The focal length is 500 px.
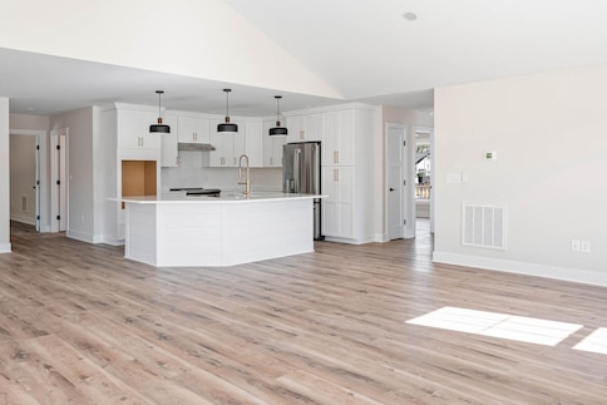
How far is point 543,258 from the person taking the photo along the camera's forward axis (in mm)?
6001

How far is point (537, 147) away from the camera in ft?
19.6

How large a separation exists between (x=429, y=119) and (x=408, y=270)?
4.69 m

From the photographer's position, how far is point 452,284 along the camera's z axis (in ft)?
18.1

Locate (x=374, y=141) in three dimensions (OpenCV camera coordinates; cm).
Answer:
(123, -108, 875)

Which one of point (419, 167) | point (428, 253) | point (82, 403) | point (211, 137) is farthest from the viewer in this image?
point (419, 167)

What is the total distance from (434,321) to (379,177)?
491cm

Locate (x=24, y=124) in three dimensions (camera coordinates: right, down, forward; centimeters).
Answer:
(-554, -154, 950)

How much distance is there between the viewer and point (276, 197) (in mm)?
6911

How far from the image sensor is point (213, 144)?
32.0 feet

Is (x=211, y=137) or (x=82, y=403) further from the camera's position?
(x=211, y=137)

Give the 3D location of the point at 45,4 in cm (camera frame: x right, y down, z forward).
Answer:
(-239, -184, 444)

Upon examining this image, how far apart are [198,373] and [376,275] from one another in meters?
3.31

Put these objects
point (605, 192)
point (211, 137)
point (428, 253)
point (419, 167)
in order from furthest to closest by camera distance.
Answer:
point (419, 167)
point (211, 137)
point (428, 253)
point (605, 192)

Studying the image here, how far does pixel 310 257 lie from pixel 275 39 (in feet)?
9.97

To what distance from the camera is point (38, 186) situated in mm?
9814

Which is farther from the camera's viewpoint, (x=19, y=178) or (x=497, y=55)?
(x=19, y=178)

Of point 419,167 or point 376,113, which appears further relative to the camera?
point 419,167

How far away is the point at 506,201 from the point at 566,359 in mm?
3196

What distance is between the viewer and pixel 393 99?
315 inches

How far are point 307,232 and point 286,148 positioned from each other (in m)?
2.39

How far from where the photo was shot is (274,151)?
10245 mm

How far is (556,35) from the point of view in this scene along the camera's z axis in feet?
16.8
